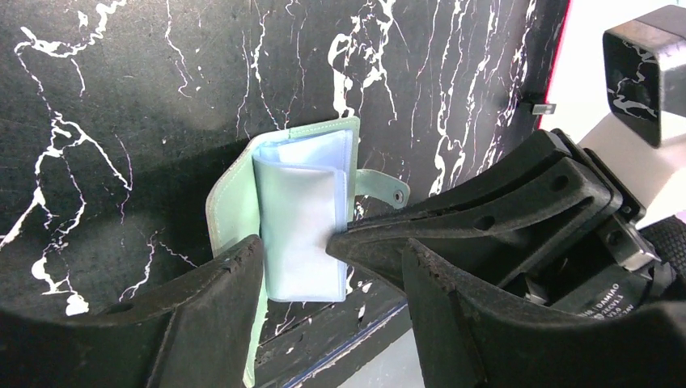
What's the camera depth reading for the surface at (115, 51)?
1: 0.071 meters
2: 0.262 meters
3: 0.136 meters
3

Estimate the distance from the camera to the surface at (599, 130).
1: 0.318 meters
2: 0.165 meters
2

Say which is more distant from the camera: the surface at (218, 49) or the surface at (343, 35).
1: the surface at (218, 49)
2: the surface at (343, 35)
2

